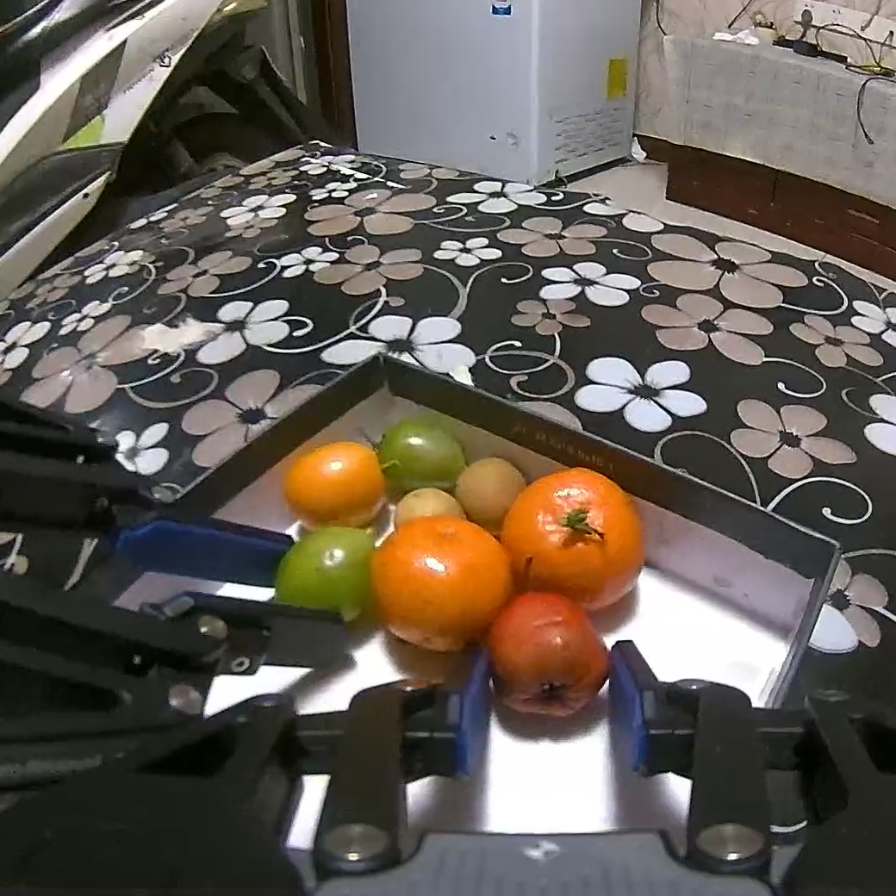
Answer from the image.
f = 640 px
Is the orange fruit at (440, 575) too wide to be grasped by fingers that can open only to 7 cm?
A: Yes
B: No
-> B
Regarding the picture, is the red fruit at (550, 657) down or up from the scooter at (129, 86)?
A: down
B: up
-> A
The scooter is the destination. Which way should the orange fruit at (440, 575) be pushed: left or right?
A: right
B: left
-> B
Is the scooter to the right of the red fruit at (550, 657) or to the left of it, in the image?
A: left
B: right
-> A
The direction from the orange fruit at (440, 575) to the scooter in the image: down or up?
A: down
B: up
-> B
